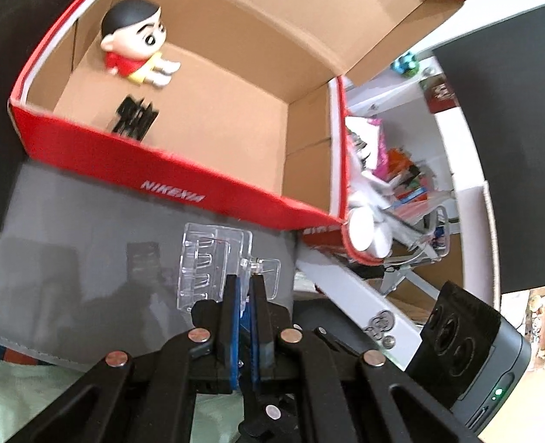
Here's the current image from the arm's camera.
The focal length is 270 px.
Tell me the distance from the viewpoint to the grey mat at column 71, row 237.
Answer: Close to 7.2 inches.
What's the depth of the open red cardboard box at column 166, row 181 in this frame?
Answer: Estimated at 8.0 inches.
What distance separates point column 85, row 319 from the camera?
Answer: Looks like 6.9 inches.
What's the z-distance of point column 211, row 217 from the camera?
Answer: Somewhere near 11.3 inches.
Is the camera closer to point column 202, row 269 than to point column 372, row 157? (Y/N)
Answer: Y.
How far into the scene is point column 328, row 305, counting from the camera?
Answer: It's roughly 14.3 inches from the lens.
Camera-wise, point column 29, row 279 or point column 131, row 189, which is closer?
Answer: The nearer one is point column 29, row 279.
